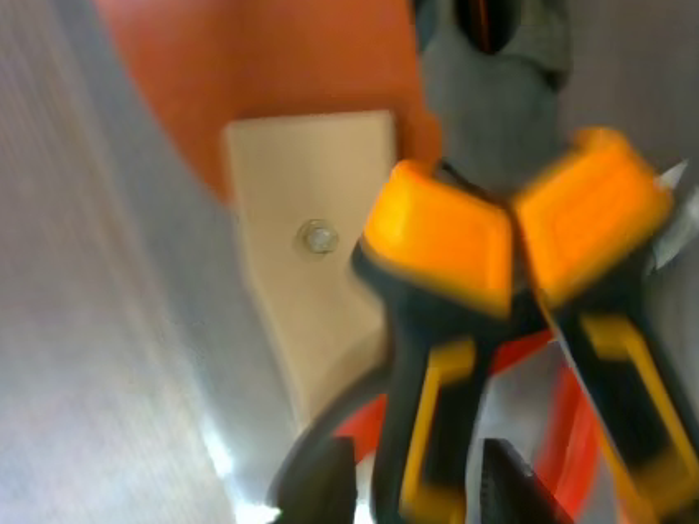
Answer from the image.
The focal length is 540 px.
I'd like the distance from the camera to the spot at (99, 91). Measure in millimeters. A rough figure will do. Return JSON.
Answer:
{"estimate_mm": 139}
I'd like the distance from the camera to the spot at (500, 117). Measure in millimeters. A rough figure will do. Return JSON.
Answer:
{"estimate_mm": 84}
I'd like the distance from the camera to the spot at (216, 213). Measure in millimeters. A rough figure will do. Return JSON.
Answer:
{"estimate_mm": 140}
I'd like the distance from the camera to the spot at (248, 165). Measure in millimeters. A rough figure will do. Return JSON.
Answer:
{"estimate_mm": 110}
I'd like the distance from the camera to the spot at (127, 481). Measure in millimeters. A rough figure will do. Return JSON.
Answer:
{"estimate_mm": 175}
